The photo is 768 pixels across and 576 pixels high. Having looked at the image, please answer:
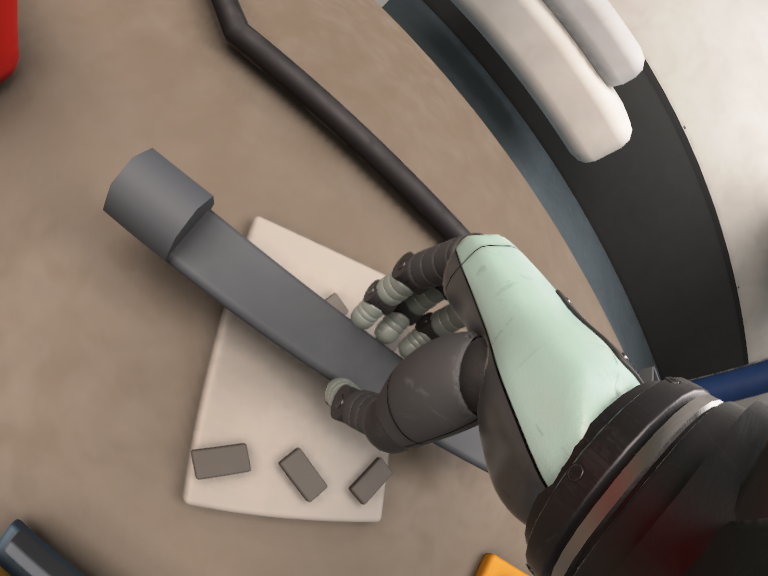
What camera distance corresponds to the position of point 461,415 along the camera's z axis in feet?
0.318

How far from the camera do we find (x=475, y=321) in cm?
10.6

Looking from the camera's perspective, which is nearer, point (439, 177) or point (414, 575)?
point (414, 575)

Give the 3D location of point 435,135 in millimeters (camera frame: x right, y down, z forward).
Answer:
(61, -179, 410)

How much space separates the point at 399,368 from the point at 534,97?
224.7 cm

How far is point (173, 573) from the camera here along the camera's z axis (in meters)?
0.136

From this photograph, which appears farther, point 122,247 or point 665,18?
point 665,18

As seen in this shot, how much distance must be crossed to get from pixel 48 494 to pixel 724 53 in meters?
3.775

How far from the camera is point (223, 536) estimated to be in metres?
0.162

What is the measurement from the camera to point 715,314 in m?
2.962

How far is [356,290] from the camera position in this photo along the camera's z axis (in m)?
0.260

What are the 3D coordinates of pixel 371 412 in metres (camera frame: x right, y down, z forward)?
(-0.004, 0.044, 0.128)

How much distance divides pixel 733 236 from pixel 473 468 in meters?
3.977

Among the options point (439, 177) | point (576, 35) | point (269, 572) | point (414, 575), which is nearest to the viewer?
point (269, 572)

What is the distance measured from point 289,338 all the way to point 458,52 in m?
3.208

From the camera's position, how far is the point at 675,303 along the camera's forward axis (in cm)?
320.1

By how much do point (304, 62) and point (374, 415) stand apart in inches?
13.14

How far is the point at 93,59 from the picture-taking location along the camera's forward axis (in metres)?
0.180

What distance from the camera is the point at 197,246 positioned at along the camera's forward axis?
0.517 ft

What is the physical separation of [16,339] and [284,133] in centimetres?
23.9

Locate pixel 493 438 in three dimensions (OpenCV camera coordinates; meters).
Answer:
(0.025, 0.035, 0.079)

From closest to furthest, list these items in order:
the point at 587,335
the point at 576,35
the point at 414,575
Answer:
the point at 587,335
the point at 414,575
the point at 576,35

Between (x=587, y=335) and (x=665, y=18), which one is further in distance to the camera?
(x=665, y=18)
